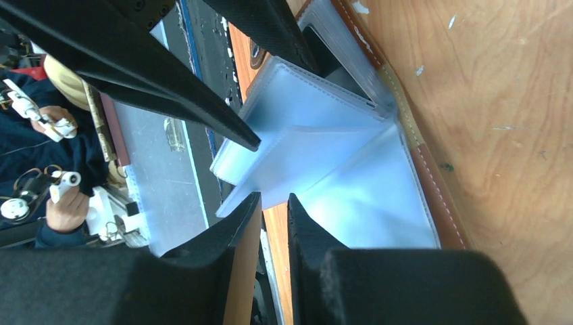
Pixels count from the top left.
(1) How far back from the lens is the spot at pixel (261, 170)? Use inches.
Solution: around 5.3 inches
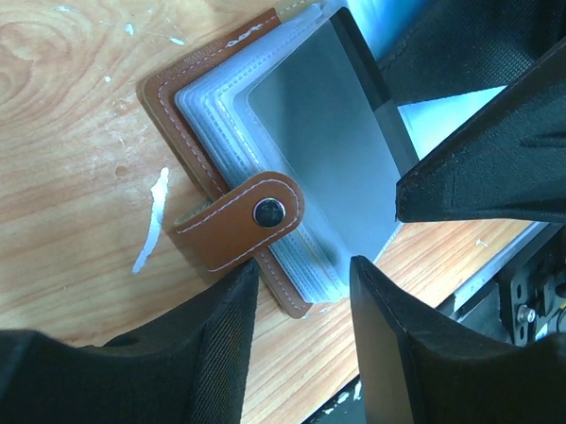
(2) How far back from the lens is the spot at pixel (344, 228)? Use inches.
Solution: around 6.0 inches
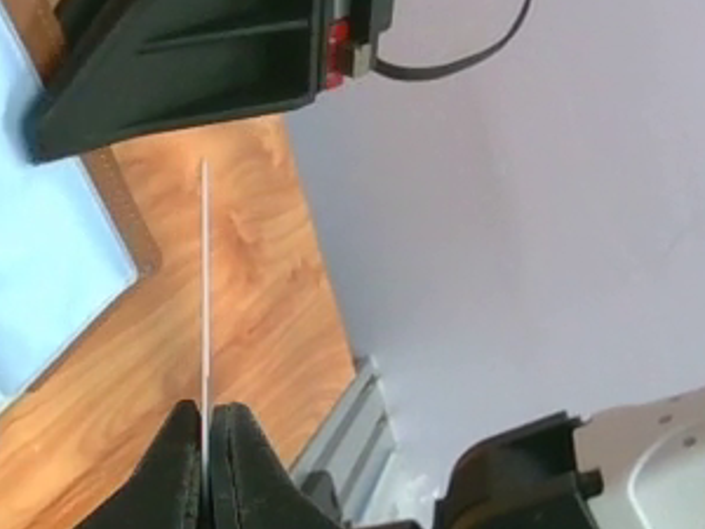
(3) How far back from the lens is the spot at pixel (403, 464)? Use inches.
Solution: around 30.1 inches
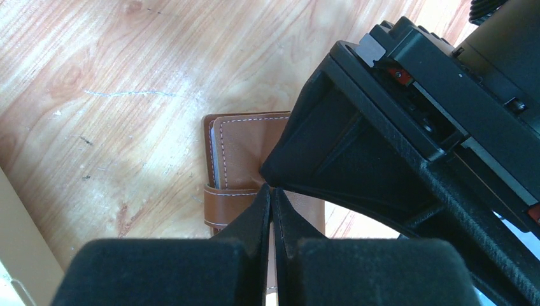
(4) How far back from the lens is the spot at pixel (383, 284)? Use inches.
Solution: around 1.2 inches
